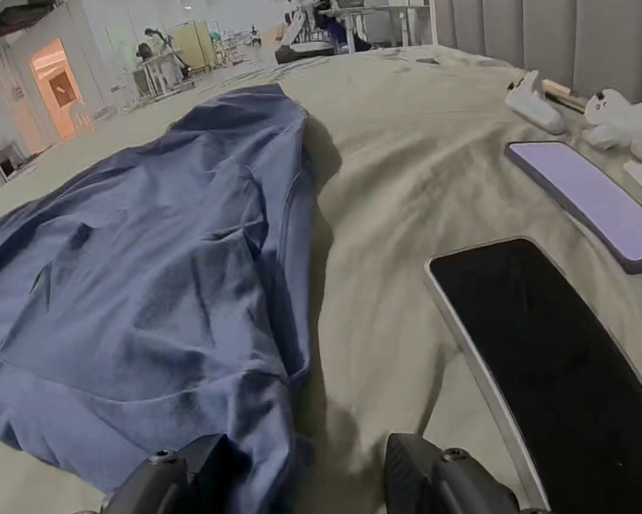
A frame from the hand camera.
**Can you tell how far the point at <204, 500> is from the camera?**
It's 9.2 cm away.

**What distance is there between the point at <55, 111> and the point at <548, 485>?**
Approximately 840.1 cm.

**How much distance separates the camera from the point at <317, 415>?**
Approximately 11.2 cm.

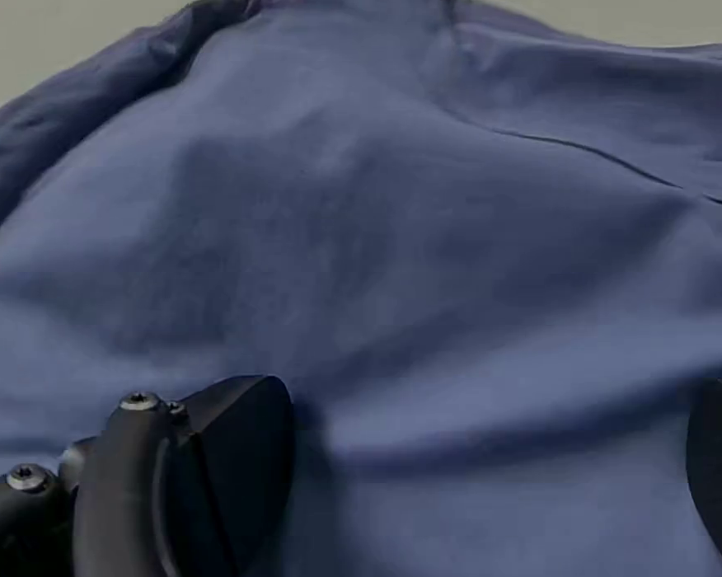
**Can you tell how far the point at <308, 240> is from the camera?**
It's 15.9 cm away.

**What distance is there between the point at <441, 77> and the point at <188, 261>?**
Approximately 12.3 cm.

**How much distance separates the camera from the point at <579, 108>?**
Approximately 14.6 cm.

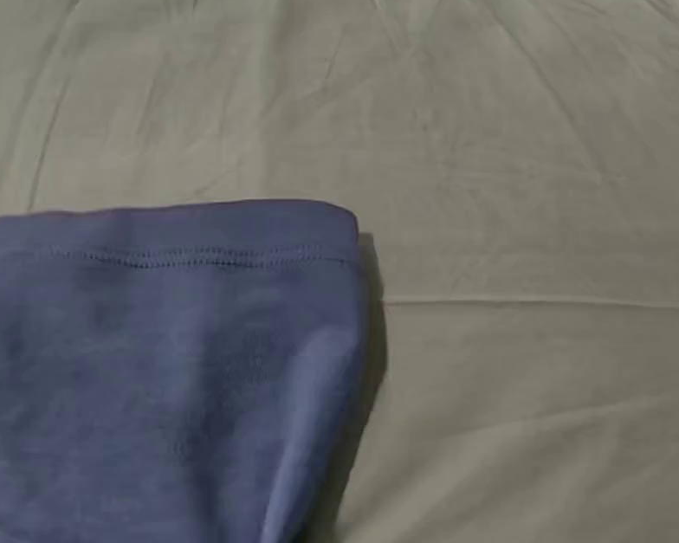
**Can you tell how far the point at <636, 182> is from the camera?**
It's 18.8 cm away.

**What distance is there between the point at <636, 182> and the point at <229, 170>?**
Approximately 16.5 cm.

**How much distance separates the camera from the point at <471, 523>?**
Approximately 10.6 cm.

